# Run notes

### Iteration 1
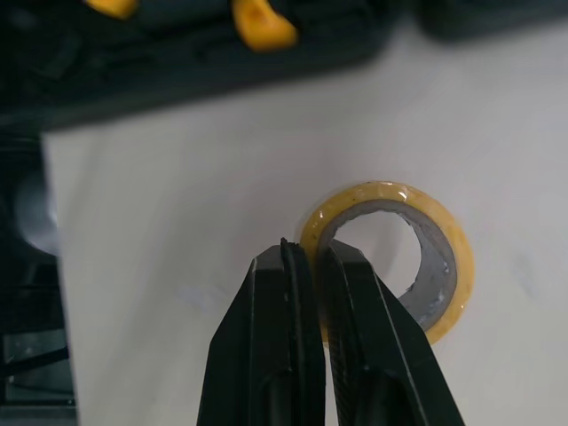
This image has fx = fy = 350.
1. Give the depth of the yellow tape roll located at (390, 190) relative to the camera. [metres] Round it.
0.09 m.
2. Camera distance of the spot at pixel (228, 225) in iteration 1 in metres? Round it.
0.15 m.
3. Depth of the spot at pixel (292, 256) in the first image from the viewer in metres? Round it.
0.08 m.

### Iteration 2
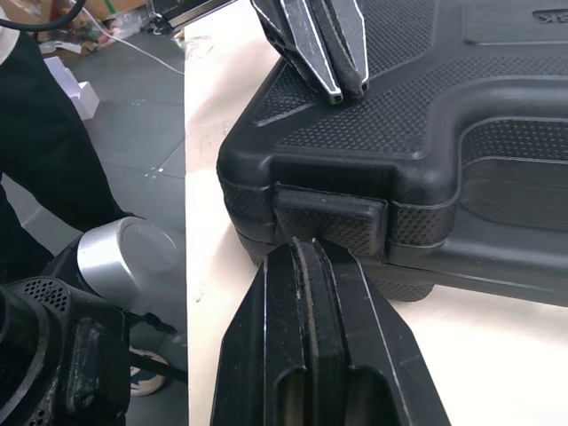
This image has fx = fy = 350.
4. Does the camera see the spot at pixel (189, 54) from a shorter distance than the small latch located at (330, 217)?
No.
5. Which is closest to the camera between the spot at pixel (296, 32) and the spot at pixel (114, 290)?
The spot at pixel (296, 32).
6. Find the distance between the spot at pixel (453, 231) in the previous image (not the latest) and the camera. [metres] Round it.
0.10 m.
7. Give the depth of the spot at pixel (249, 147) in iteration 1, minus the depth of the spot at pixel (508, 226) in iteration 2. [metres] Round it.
0.05 m.
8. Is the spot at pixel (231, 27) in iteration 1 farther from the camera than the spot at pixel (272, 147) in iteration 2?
Yes.
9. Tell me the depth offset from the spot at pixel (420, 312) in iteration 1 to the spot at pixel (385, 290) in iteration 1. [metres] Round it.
-0.02 m.
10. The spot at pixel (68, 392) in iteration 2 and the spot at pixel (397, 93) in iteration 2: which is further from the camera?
The spot at pixel (68, 392) in iteration 2.
